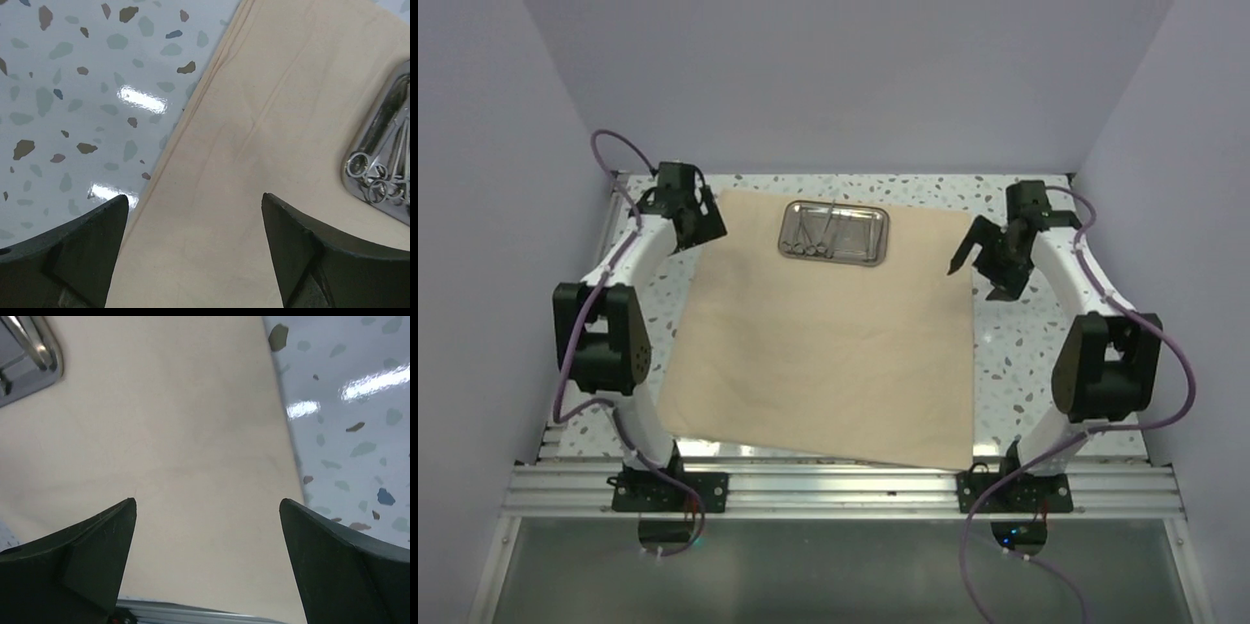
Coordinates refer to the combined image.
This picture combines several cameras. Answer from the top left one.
> Tell me which of point (366,248) and point (314,143) sits nearer to the lens.
point (366,248)
> I want to know how far point (131,130) is from the camera. Use cm. Just the number.
24.6
> Depth reading at the instruments @ (378,179)? Use cm. Just the number.
27.5
> Work out how far point (167,255) is from the instruments @ (378,179). Use cm. Just the number.
24.8
> Please tell me the depth of point (145,267) as seen from the camera. Use cm. Just the number.
26.5
> What's the range from the camera to point (179,249)? Use cm. Just the number.
26.7
> I'd like to know the distance between point (314,143) and point (390,54). Use cm. Just the number.
12.5
